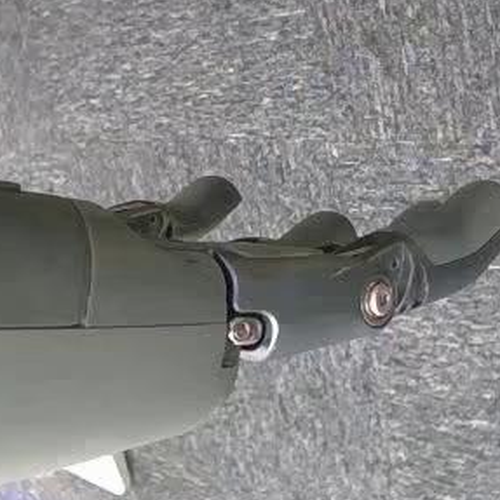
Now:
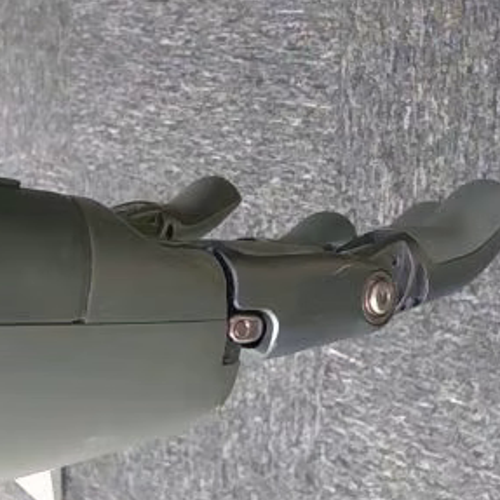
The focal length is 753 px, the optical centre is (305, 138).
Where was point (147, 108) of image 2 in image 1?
[123, 68]
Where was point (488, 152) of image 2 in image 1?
[470, 7]
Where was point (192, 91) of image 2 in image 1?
[164, 36]
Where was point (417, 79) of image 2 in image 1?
out of view
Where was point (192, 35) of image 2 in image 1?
out of view
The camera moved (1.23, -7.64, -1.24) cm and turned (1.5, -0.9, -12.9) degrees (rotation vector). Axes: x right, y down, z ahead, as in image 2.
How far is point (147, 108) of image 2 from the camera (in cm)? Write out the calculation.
In image 1: (123, 68)
Lens distortion: small
Corrected for the turn = (123, 68) rotated by (-1.5, 0.9, 12.9) degrees = (154, 51)
Parallax in y = 51 − 108 = -57 px
Pixels from centre = 51 − 138 = -87 px
Depth = (focal length × move down − pixels from centre × move ahead) ÷ parallax = (753 × (-7.64) − (-87) × (-1.24)) ÷ (-57) = (-5752.92 − 107.88) ÷ (-57) = -5860.8 ÷ (-57) = 102.8 cm
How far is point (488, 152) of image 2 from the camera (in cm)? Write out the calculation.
In image 1: (470, 7)
Lens distortion: small
Corrected for the turn = (470, 7) rotated by (-1.5, 0.9, 12.9) degrees = (505, 68)
Parallax in y = 68 − 152 = -84 px
Pixels from centre = 68 − 138 = -70 px
Depth = (focal length × move down − pixels from centre × move ahead) ÷ parallax = (753 × (-7.64) − (-70) × (-1.24)) ÷ (-84) = (-5752.92 − 86.8) ÷ (-84) = -5839.72 ÷ (-84) = 69.5 cm
